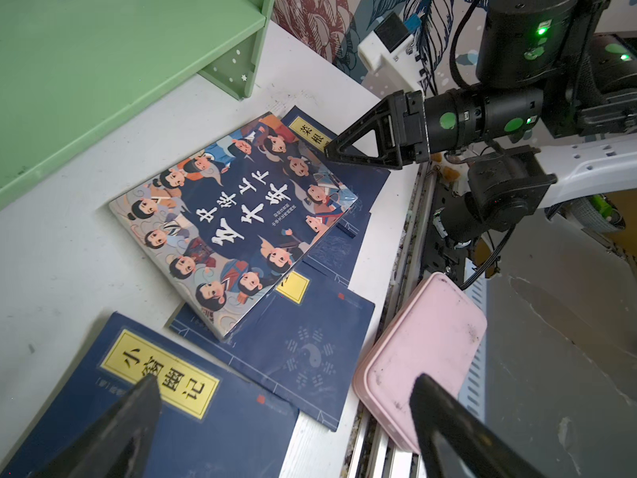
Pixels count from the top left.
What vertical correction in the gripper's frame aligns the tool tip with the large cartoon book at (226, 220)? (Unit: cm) Down by 3.3 cm
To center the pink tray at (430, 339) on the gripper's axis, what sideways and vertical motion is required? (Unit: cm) Right by 17.4 cm, then down by 15.8 cm
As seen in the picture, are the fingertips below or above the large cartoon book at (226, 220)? Below
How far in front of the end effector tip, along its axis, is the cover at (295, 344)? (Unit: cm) Approximately 14.1 cm
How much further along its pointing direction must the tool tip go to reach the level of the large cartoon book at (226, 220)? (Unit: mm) Approximately 210 mm
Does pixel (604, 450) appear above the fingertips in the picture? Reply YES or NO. NO
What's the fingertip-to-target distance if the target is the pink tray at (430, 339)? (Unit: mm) Approximately 288 mm
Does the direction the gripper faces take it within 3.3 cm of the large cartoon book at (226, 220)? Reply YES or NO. NO
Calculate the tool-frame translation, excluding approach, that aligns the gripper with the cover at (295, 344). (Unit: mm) Right by 14 mm, then down by 136 mm
